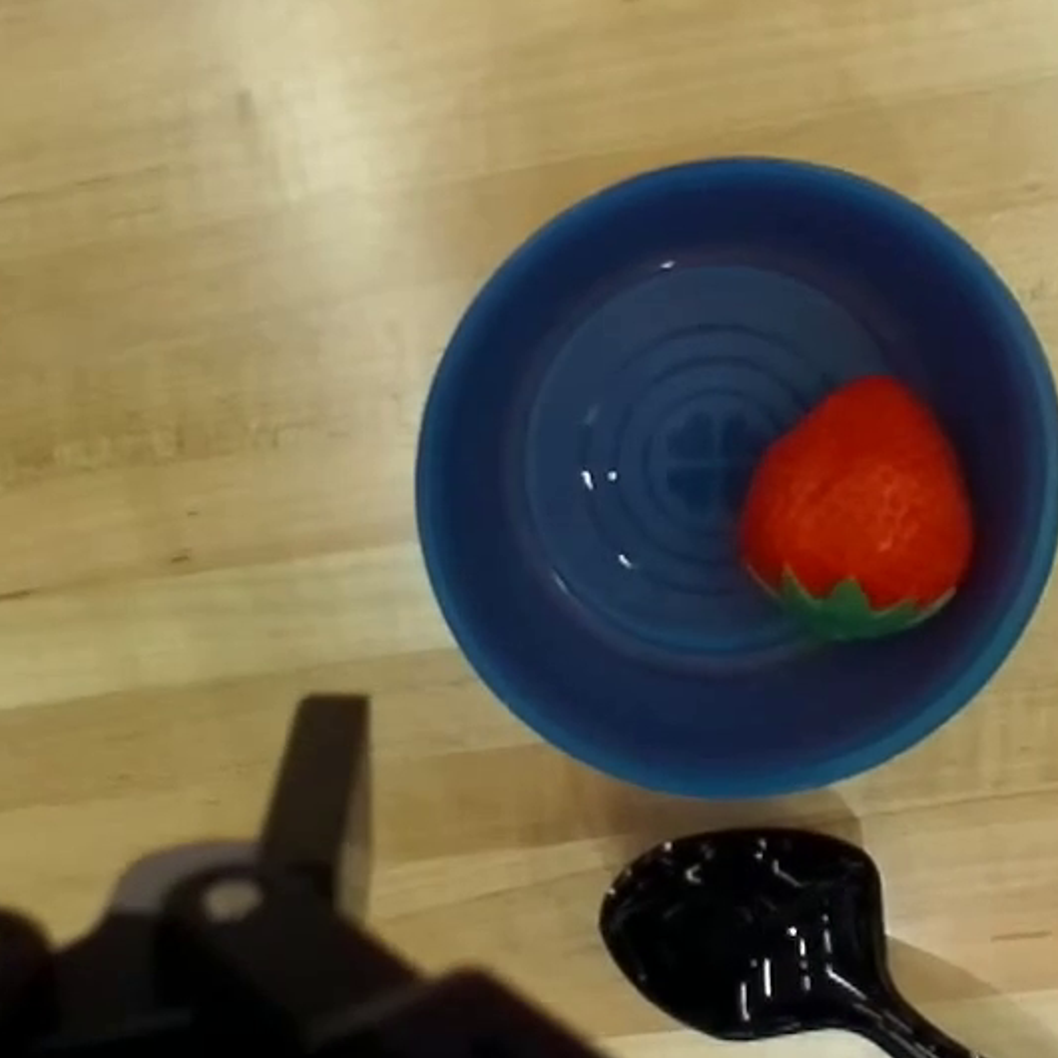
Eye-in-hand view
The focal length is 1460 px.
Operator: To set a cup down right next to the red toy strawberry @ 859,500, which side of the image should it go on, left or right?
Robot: right
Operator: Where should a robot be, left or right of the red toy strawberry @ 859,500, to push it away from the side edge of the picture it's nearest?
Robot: right
